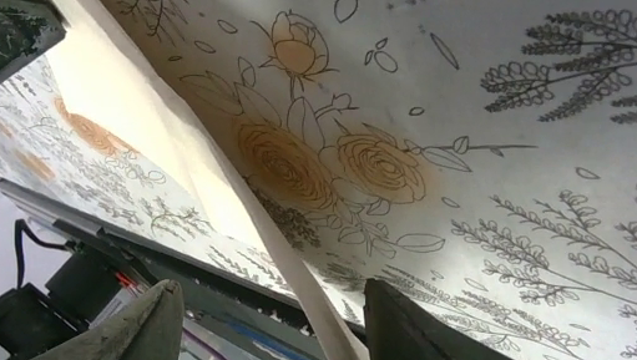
> 8.6 cm — is the spot at pixel (470,243) closer than that to the camera?
[a] Yes
[b] No
b
> Could you estimate how far the spot at pixel (173,126) is from the camera?
[a] 92.5 cm
[b] 31.9 cm
[c] 54.3 cm
[d] 18.7 cm
d
> How far is the spot at pixel (572,309) from where the picture was taken?
[a] 25.8 cm
[b] 8.0 cm
[c] 14.4 cm
c
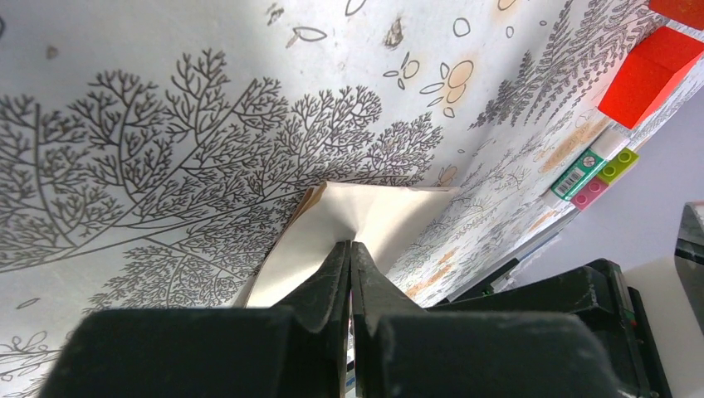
> 30 cm — is the spot at pixel (573,220) closer than that to the camera?
[a] Yes
[b] No
b
> Could you estimate how far the spot at pixel (369,218) is from the camera?
[a] 8.5 cm
[b] 14.5 cm
b
> How far is the spot at pixel (86,216) from where the picture was taken?
[a] 7.0 cm
[b] 1.5 cm
[c] 2.5 cm
[d] 4.2 cm
a
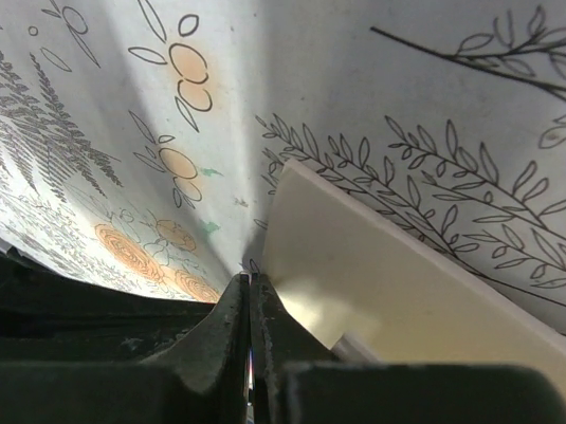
> 30 cm — is the spot at pixel (197,279) closer than that to the camera?
[a] No
[b] Yes
b
> Could you estimate how far the spot at pixel (98,232) is from the camera?
[a] 5.6 cm
[b] 20.7 cm
[c] 2.9 cm
[d] 10.7 cm
b
> How far is the spot at pixel (0,289) from where the picture was taken?
[a] 11.0 cm
[b] 23.5 cm
[c] 5.1 cm
a
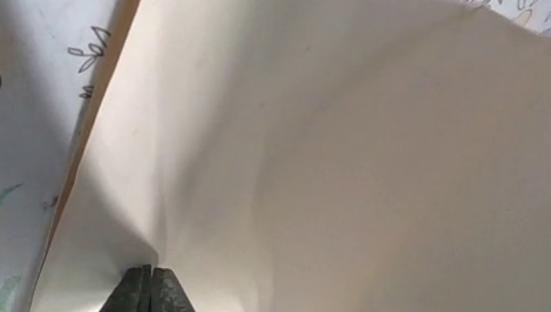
> 20 cm — is the spot at pixel (80,293) closer than that to the camera?
[a] Yes
[b] No
a
> Could you estimate how far the spot at pixel (536,11) is from the camera?
[a] 9.5 cm
[b] 4.5 cm
[c] 19.9 cm
[d] 41.7 cm
c
> How far is the spot at pixel (21,26) from where the picture was taken?
[a] 2.1 cm
[b] 3.2 cm
[c] 5.0 cm
[d] 7.7 cm
d
